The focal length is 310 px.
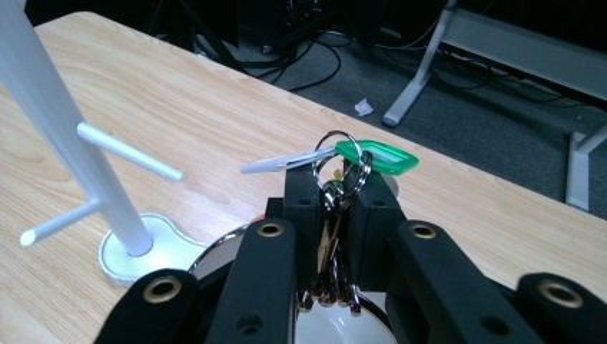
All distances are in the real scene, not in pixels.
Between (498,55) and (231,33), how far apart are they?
116.6 centimetres

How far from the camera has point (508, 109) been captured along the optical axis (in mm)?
1469

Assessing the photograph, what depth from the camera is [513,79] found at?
5.343ft

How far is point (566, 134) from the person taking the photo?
4.549ft

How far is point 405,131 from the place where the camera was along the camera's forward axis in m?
1.321

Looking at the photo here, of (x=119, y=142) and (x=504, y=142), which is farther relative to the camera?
(x=504, y=142)

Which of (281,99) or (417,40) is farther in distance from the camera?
(417,40)

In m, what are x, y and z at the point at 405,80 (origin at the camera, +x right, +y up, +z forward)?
(0.514, 0.453, 1.551)

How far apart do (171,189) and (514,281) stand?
12.52 inches

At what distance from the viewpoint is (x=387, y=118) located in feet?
4.321

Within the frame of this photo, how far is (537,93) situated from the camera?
61.74 inches

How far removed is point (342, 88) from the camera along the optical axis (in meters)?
1.480

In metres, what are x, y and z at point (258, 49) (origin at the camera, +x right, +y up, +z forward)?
(-0.222, 0.608, 1.544)

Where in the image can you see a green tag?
(375,155)

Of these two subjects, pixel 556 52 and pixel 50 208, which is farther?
pixel 556 52

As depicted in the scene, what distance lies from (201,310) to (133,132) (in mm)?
336

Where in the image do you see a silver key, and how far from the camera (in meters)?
[328,274], 0.093 meters

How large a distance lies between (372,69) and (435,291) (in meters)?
1.669

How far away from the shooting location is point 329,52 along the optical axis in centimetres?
167.1
